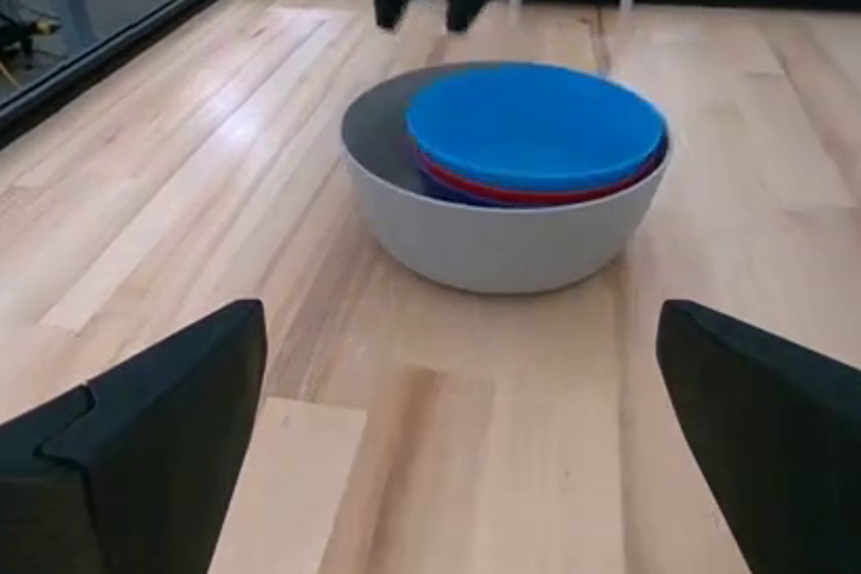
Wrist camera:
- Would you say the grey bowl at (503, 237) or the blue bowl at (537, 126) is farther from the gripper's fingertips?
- the blue bowl
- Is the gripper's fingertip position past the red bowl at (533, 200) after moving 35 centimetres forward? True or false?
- true
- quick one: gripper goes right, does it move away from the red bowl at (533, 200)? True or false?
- false
